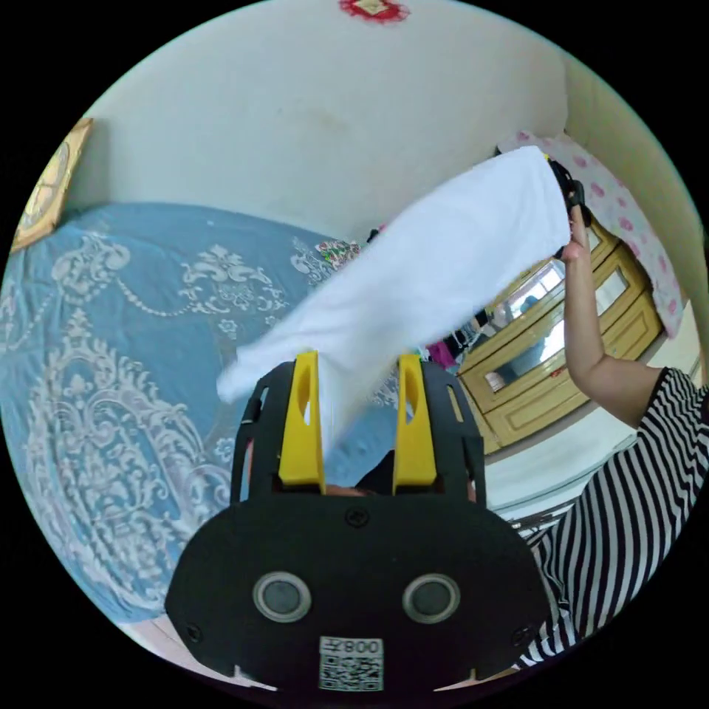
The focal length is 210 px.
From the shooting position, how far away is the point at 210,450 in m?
0.28

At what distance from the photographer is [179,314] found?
0.35 metres

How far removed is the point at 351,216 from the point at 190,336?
1144 millimetres

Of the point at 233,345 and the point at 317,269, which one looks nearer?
the point at 233,345

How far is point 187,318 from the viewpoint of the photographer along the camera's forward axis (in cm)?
36.0

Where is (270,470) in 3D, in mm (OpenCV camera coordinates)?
(-30, 38, 62)

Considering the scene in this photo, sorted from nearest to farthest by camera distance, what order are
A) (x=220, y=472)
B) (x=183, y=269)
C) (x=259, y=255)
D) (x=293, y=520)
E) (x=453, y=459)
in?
1. (x=293, y=520)
2. (x=453, y=459)
3. (x=220, y=472)
4. (x=183, y=269)
5. (x=259, y=255)

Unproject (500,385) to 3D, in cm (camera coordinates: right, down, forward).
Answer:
(116.8, 19.1, 146.1)

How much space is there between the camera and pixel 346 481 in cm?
38.4

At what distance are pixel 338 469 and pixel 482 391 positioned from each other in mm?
1595

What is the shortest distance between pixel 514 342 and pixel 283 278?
1691mm

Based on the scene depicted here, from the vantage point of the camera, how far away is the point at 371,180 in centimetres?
91.5

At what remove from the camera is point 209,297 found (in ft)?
1.39

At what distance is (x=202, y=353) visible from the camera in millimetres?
353

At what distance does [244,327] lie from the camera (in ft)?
1.49

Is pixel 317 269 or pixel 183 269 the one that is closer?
pixel 183 269

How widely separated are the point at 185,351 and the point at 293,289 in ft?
1.37

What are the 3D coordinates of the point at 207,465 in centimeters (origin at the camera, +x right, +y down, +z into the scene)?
(-24.3, 16.7, 25.7)

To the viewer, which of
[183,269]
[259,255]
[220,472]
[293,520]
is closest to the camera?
[293,520]

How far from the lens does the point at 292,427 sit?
0.251 feet

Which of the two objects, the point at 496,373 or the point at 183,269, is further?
the point at 496,373

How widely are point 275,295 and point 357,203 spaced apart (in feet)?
2.93

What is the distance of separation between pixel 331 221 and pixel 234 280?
819 mm
